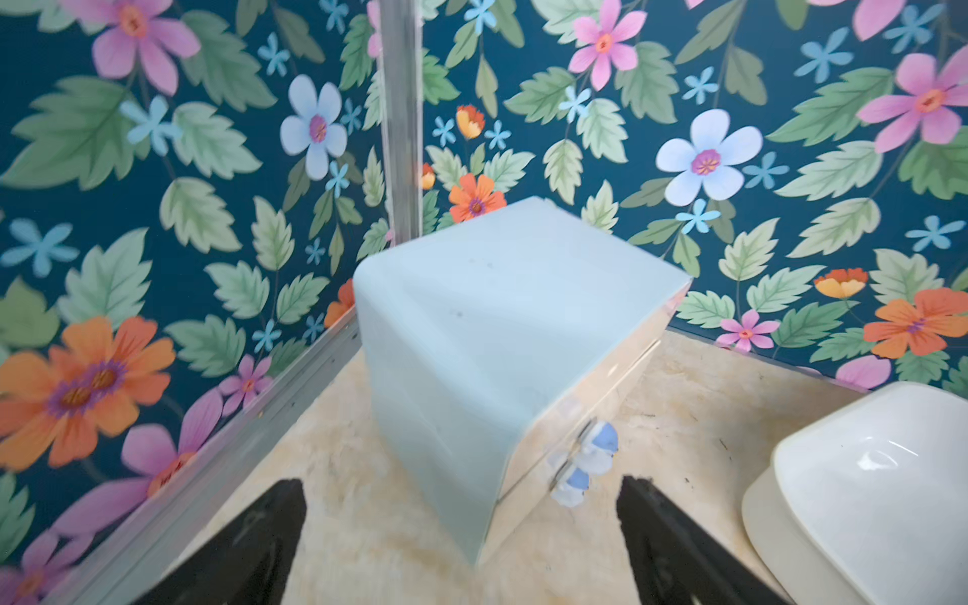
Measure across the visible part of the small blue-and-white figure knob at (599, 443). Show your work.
True span ≈ 3.2 cm
Edge pixels: (588, 473), (607, 422)
Span in pixels = √((607 - 588)² + (473 - 422)²) = 54 px
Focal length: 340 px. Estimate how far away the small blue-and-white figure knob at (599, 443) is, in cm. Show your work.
Depth = focal length × true span / span in pixels = 340 × 3.2 / 54 = 20.1 cm
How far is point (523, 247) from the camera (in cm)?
22.2
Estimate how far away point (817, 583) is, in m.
0.211
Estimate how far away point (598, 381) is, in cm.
17.4
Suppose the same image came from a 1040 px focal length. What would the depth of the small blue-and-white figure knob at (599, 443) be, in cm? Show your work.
Depth = focal length × true span / span in pixels = 1040 × 3.2 / 54 = 61.6 cm
